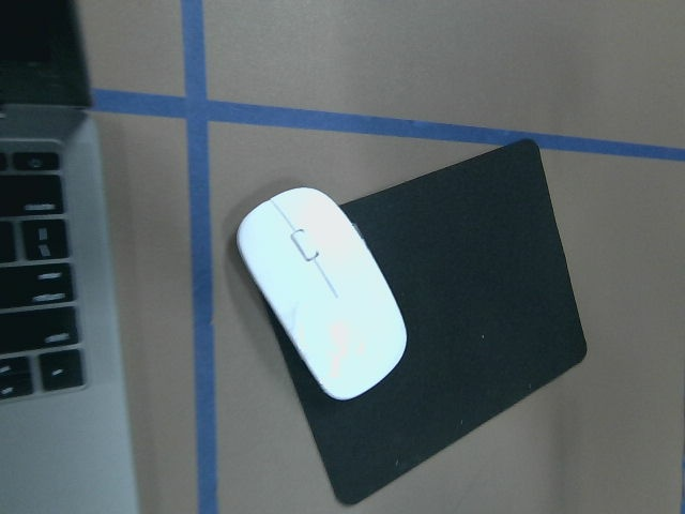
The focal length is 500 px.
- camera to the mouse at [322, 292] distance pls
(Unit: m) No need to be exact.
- 0.24 meters.
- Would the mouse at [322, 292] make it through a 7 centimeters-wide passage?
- Yes.
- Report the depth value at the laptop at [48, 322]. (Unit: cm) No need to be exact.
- 21 centimeters.
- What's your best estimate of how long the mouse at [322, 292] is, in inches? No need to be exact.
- 4 inches.
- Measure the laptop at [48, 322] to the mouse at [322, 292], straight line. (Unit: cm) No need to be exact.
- 12 centimeters.
